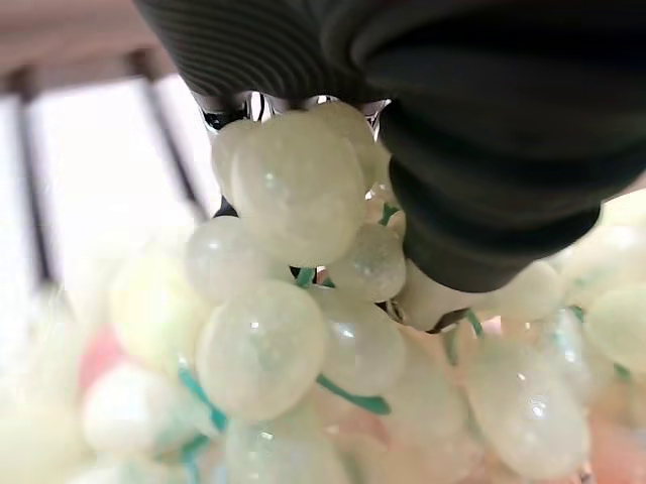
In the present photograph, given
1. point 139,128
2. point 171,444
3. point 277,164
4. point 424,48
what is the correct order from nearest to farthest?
1. point 424,48
2. point 277,164
3. point 171,444
4. point 139,128

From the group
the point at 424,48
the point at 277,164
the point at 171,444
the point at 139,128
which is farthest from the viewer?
the point at 139,128

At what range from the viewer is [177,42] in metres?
0.068

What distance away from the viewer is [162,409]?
0.099m

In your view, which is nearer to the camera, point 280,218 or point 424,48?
point 424,48

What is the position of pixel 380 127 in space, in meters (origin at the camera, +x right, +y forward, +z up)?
(0.010, 0.064, 0.027)

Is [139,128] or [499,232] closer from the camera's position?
[499,232]

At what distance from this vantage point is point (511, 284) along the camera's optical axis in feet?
0.349

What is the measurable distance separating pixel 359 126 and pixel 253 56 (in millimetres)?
32

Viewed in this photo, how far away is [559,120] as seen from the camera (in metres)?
0.042

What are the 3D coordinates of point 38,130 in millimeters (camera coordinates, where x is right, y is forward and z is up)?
(-185, 201, 84)

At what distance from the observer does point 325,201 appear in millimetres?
74

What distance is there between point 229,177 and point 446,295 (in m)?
0.067

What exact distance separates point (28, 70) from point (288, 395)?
0.294 metres

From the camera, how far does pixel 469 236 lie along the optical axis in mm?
63

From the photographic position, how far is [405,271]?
0.087m

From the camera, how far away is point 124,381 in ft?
0.350

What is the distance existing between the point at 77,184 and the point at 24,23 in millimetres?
125

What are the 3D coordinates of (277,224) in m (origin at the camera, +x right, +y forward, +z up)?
(-0.013, 0.076, 0.009)

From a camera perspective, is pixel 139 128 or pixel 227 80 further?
pixel 139 128

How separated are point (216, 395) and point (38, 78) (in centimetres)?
27.5

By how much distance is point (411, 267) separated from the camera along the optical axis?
0.087m

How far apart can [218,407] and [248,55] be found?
85 millimetres
